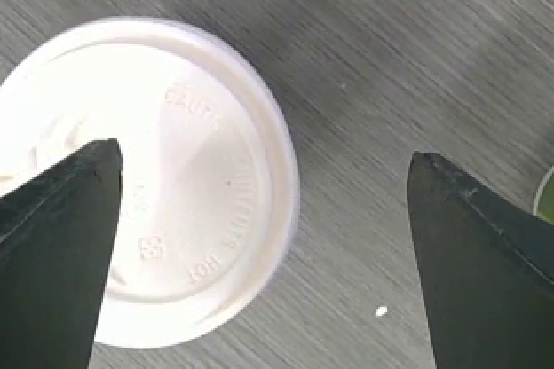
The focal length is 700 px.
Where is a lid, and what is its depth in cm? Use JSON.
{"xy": [210, 174], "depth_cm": 17.4}
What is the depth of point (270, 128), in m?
0.178
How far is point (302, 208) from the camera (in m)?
0.295
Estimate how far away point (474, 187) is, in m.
0.118
